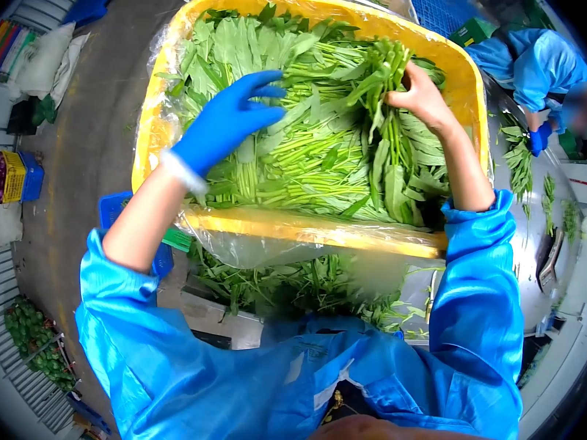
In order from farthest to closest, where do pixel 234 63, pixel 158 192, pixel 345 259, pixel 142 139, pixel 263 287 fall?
1. pixel 263 287
2. pixel 345 259
3. pixel 234 63
4. pixel 142 139
5. pixel 158 192

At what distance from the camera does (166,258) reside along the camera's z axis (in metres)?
1.334

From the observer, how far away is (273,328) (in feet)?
1.724

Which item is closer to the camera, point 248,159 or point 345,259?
point 248,159

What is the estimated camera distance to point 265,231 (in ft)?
0.979

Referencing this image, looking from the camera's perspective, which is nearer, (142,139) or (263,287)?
(142,139)

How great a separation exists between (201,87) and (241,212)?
0.756ft

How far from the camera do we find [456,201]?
0.275 m

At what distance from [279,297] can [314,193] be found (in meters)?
0.295

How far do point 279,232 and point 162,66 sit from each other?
13.15 inches

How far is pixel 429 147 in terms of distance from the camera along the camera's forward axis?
37.8 cm

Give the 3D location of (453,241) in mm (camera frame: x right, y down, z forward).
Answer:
(227, 28, 261)

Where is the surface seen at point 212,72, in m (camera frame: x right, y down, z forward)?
(-0.134, -0.255, 0.310)

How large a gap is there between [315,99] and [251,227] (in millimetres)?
262

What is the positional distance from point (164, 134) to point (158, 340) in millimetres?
284

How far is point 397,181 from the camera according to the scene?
37.1 cm

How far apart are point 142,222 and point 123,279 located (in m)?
0.073

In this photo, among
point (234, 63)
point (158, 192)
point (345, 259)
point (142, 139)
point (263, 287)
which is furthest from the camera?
point (263, 287)

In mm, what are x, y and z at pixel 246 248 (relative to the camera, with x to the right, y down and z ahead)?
(-60, 36, 287)

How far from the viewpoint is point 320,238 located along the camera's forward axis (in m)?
0.306

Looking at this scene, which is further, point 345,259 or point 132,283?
point 345,259

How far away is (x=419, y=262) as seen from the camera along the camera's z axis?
350 mm

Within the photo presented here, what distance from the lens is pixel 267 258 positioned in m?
0.284
